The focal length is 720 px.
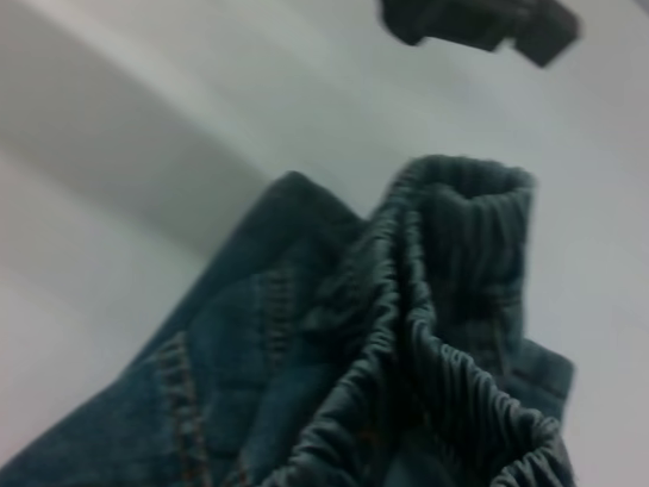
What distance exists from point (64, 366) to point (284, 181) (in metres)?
0.121

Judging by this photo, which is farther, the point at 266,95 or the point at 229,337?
the point at 266,95

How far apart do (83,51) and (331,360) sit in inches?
6.45

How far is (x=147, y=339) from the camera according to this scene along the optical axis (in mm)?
266

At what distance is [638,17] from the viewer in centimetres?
60.6

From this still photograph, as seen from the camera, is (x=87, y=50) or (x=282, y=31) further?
(x=282, y=31)

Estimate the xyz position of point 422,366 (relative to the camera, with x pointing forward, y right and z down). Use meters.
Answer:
(0.221, 0.030, 0.038)

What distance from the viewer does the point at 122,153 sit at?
29.3 cm

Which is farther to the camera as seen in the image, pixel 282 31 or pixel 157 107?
pixel 282 31

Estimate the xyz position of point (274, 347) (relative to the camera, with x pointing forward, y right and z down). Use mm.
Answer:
(260, -18, 38)

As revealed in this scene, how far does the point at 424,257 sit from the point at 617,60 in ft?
1.234

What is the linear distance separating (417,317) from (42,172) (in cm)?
15.0

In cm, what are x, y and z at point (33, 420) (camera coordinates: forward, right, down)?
(23.6, -9.5, 5.8)

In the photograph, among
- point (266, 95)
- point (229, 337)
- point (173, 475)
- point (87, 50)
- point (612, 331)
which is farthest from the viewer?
point (612, 331)

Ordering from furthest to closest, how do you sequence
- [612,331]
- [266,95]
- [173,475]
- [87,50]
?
[612,331], [266,95], [87,50], [173,475]

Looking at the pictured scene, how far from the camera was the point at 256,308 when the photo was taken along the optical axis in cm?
26.7

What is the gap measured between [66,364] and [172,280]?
0.053 meters

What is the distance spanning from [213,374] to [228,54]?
16.9 cm

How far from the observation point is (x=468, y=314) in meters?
0.270

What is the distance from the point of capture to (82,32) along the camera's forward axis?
304mm

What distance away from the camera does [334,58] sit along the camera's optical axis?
0.385m

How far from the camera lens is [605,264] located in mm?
450

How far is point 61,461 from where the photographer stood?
209mm
